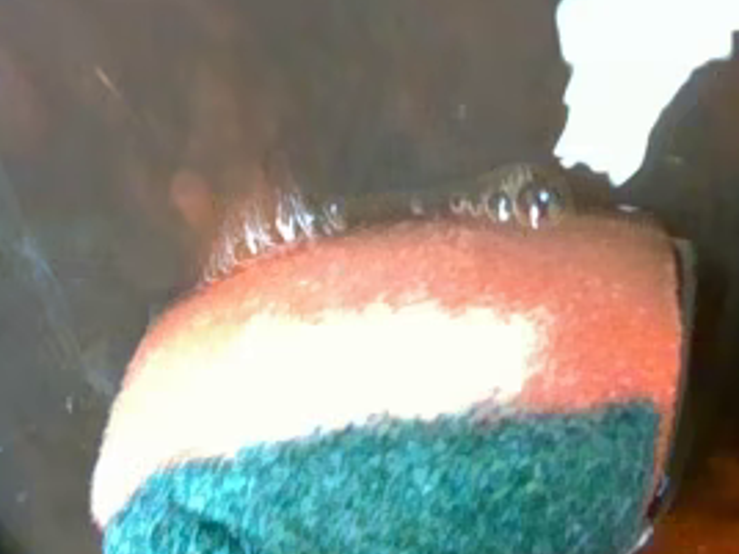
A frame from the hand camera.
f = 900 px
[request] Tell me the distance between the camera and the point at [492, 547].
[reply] 7.1 centimeters
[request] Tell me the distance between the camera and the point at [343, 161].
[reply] 8.3 centimeters
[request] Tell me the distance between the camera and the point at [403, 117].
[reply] 8.0 centimeters
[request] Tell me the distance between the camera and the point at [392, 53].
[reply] 7.8 centimeters
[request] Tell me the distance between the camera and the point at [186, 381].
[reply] 8.7 centimeters
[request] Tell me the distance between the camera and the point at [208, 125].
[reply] 8.8 centimeters
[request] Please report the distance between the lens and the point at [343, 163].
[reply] 8.3 centimeters
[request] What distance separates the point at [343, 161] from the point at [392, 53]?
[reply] 1.1 centimeters
